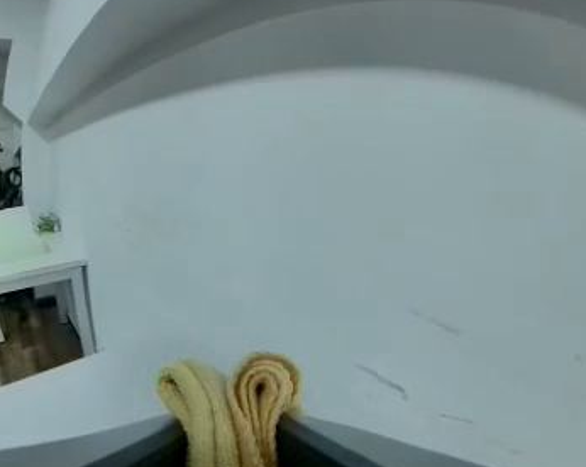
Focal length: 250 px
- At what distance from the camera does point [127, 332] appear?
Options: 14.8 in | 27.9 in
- 27.9 in
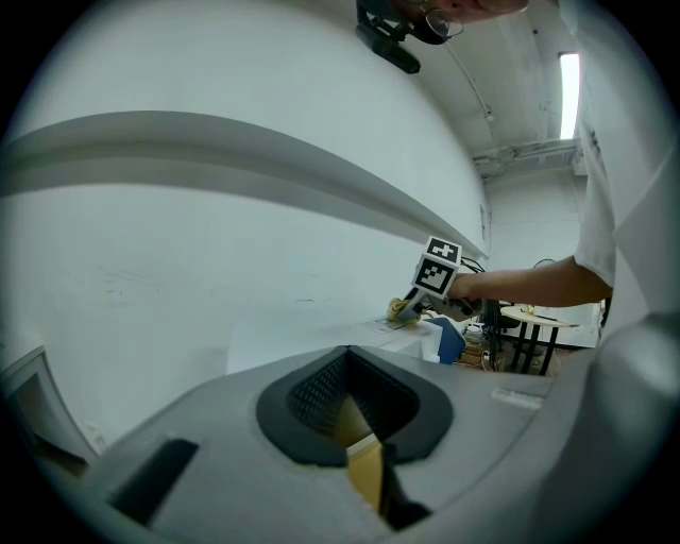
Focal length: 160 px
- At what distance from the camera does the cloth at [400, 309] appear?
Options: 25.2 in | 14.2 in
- 14.2 in
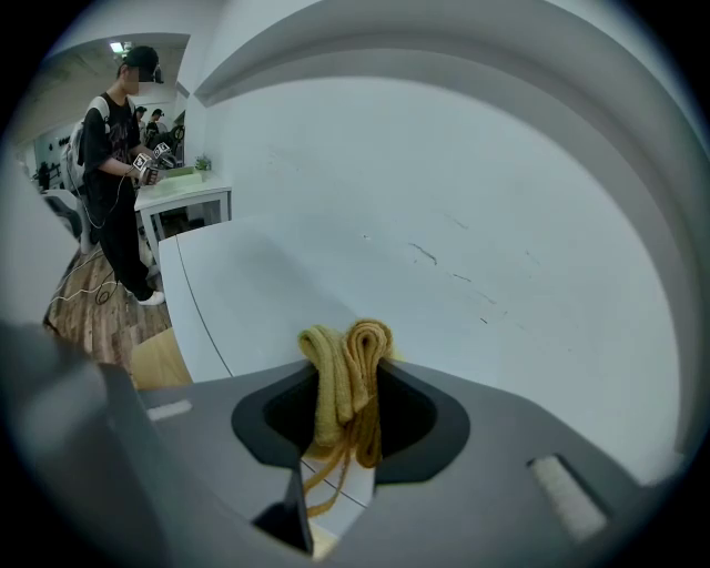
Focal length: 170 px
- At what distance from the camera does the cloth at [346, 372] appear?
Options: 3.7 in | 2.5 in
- 3.7 in
